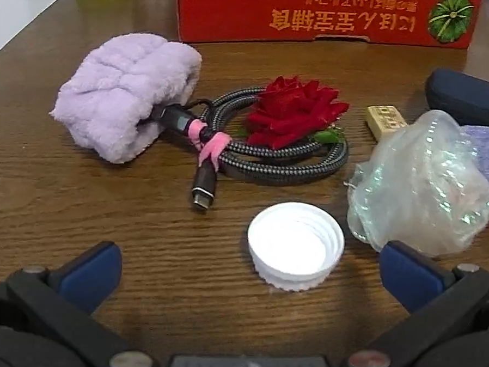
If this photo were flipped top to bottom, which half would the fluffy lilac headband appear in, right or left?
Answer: Left
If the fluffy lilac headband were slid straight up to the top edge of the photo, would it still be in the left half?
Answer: Yes
